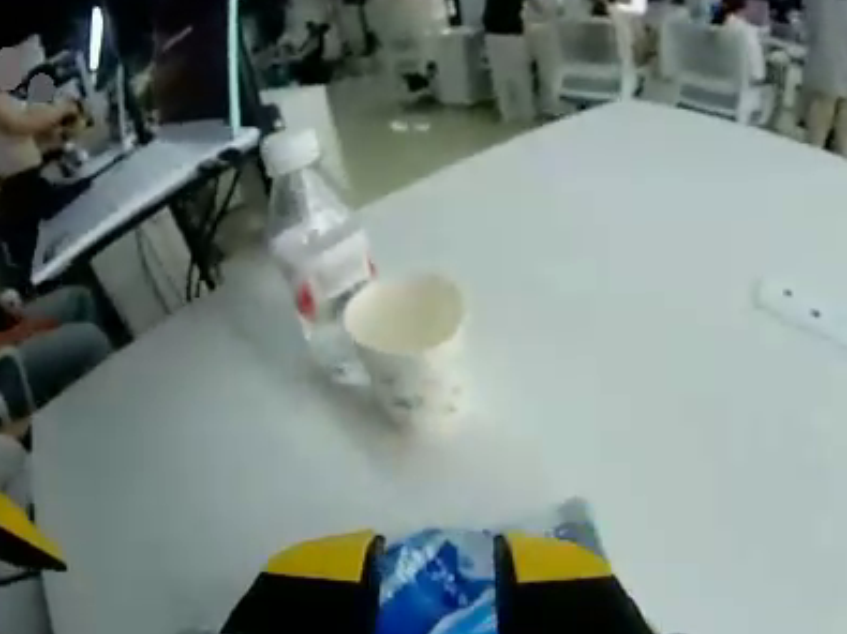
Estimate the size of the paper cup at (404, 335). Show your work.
Real size ≈ 8.9 cm
Endpoints: (400, 280), (411, 428)
Apparent size = sqrt((411 - 400)^2 + (428 - 280)^2) = 148 px
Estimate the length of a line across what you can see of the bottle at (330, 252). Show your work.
Real size ≈ 5.4 cm
Endpoints: (281, 272), (365, 239)
Apparent size = sqrt((365 - 281)^2 + (272 - 239)^2) = 90 px
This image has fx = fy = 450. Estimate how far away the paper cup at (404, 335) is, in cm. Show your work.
Depth = focal length * real size / apparent size = 450 * 8.9 / 148 = 27.1 cm
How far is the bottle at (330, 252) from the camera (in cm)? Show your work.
Depth = focal length * real size / apparent size = 450 * 5.4 / 90 = 27.0 cm
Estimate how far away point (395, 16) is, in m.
3.760
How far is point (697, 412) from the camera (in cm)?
24.7
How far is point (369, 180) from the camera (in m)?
2.657
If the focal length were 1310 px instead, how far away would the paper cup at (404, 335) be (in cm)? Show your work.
Depth = focal length * real size / apparent size = 1310 * 8.9 / 148 = 78.8 cm
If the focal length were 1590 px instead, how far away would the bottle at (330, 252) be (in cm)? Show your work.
Depth = focal length * real size / apparent size = 1590 * 5.4 / 90 = 95.4 cm
